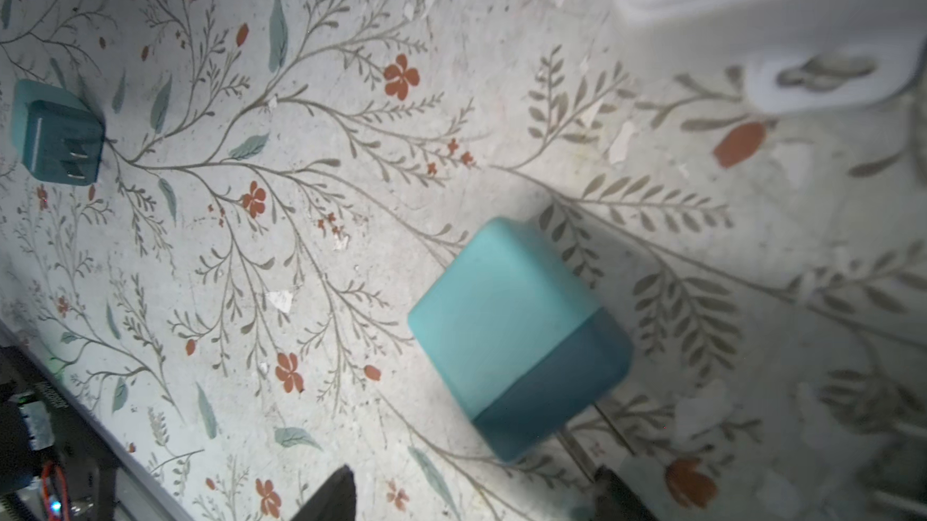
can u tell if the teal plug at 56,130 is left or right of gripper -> Left, that's it.
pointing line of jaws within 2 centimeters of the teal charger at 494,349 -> no
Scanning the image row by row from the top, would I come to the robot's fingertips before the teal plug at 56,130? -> No.
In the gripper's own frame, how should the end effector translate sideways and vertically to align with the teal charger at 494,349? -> Move the gripper 0.6 centimeters to the right and 3.7 centimeters up.
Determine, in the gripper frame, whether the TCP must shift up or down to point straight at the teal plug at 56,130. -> In the gripper's own frame, pointing straight at the teal plug at 56,130 requires the gripper to move up.
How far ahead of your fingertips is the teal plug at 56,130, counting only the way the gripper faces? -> 15.6 centimeters more.
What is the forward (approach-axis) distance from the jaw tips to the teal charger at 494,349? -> 0.7 centimeters in the pointing direction.
